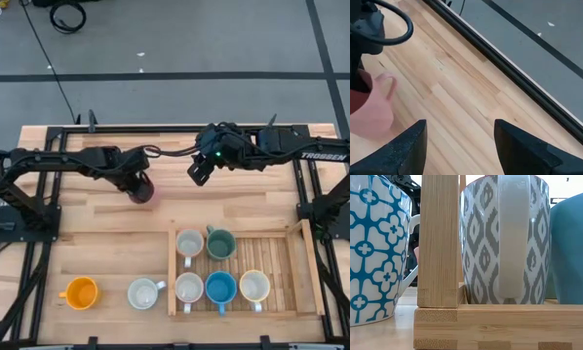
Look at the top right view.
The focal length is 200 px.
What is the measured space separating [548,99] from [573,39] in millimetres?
1589

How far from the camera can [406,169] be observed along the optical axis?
63 millimetres

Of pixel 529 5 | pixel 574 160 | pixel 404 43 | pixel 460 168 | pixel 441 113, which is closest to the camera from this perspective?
pixel 574 160

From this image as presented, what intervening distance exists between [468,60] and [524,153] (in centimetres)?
40.3

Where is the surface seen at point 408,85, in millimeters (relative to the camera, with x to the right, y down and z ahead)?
(-128, -5, 418)

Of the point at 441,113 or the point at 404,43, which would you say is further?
the point at 404,43

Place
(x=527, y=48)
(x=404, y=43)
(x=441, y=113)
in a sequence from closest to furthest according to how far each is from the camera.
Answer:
(x=441, y=113)
(x=404, y=43)
(x=527, y=48)

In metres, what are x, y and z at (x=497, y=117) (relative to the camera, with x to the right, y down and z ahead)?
(0.064, 0.062, 0.412)

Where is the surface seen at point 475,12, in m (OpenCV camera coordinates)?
(0.071, -0.665, 1.773)

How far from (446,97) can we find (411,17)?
0.811 ft

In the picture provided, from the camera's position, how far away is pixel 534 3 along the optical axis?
6.290ft

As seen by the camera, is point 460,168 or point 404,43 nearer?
point 460,168

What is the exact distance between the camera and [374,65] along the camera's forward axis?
1.406ft

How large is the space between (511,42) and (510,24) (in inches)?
7.80

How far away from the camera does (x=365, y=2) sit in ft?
0.763

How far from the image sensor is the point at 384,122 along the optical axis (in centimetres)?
33.1

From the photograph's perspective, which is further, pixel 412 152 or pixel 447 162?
pixel 447 162

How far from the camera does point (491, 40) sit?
5.411ft

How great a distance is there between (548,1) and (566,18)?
24.3cm

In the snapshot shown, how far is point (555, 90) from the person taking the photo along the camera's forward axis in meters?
1.513

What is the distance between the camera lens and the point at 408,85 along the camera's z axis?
0.417 metres

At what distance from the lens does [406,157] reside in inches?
2.48

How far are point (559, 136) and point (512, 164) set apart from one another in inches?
14.64
